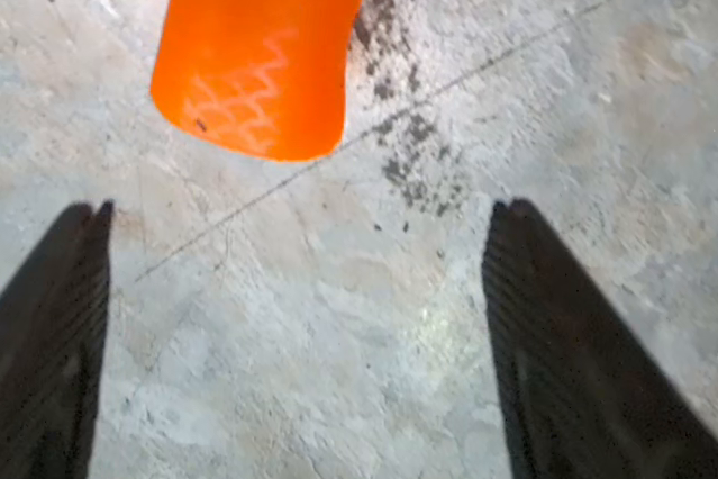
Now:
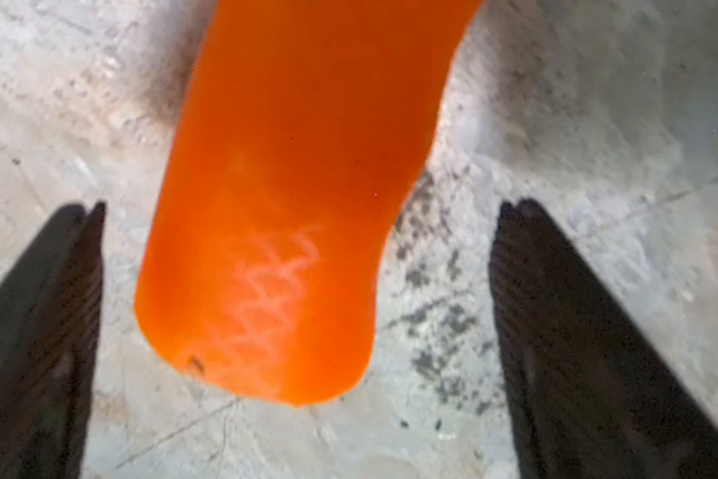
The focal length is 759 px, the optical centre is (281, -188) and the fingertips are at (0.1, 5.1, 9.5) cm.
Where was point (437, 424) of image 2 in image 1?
[404, 226]
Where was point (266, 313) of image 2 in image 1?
[255, 78]
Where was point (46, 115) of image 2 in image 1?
out of view
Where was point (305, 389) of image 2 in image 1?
[288, 149]
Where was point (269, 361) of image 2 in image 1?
[257, 121]
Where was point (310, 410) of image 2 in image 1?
[297, 211]
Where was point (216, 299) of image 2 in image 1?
[215, 71]
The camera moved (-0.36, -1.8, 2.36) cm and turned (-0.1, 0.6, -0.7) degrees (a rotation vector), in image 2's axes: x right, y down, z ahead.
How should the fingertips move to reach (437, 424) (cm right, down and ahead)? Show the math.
In image 1: (404, 226)
Lens distortion: small
Without the rotation = (404, 226) rotated by (0.1, -0.6, 0.7) degrees = (391, 225)
Disparity in y = 225 - 424 = -199 px
Pixels from centre = 225 - (-188) = 413 px
Depth = (focal length * move down - pixels from centre * move ahead) / disparity = (759 * (-1.8) - 413 * 2.36) / (-199) = (-1366.2 - 974.68) / (-199) = -2340.88 / (-199) = 11.8 cm
Right of the camera ≈ 2.4 cm
Down from the camera ≈ 8.9 cm
From the fingertips = (right, down, depth) - fingertips = (2.4, 8.9, 11.8) - (0.1, 5.1, 9.5) = (2.3, 3.8, 2.3) cm
Would the fingertips close on that exact spot? no
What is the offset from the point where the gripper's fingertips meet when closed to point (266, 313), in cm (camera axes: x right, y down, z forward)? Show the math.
In image 1: (255, 78)
Lens distortion: small
Without the rotation = (255, 78) rotated by (0.1, -0.6, 0.7) degrees = (244, 76)
Disparity in y = 76 - 313 = -237 px
Pixels from centre = 76 - (-188) = 264 px
Depth = (focal length * move down - pixels from centre * move ahead) / disparity = (759 * (-1.8) - 264 * 2.36) / (-237) = (-1366.2 - 623.04) / (-237) = -1989.24 / (-237) = 8.4 cm
Right of the camera ≈ -0.2 cm
Down from the camera ≈ 5.2 cm
From the fingertips = (right, down, depth) - fingertips = (-0.2, 5.2, 8.4) - (0.1, 5.1, 9.5) = (-0.3, 0.1, -1.1) cm
Would the fingertips close on that exact spot? yes
